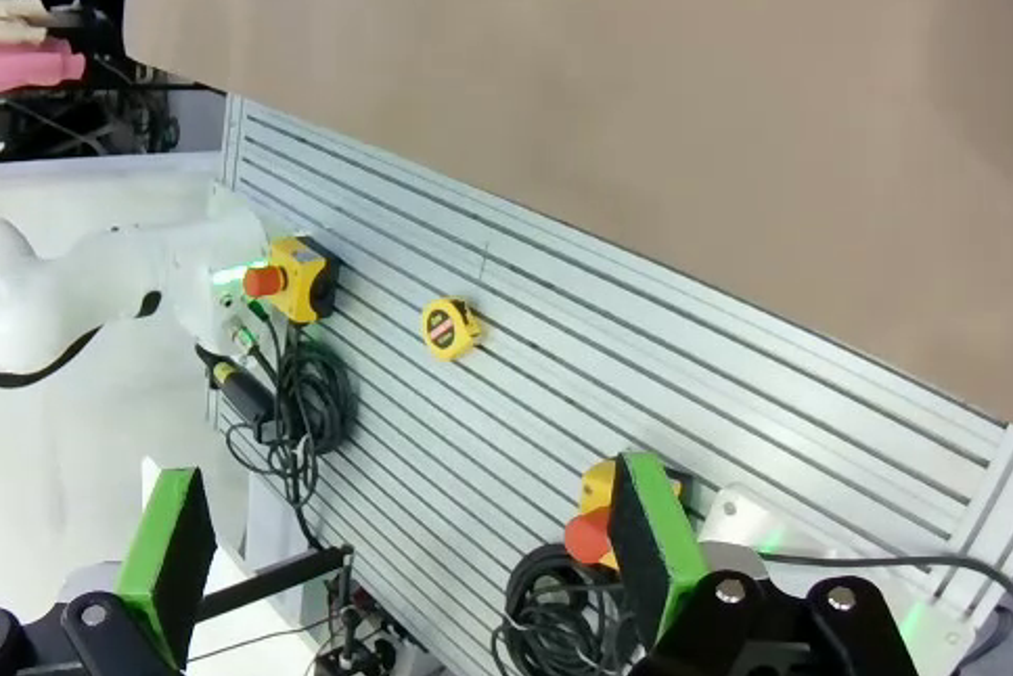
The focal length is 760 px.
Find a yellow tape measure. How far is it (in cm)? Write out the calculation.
Location: (451, 329)
Opposite edges: (435, 300), (463, 354)
Apparent size = sqrt((463 - 435)^2 + (354 - 300)^2) = 61 px
Physical size: about 6.0 cm
Distance = focal length * physical size / apparent size = 760 * 6.0 / 61 = 74.8 cm
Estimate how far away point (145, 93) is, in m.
3.189
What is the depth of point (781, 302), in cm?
36.5
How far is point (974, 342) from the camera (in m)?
0.284
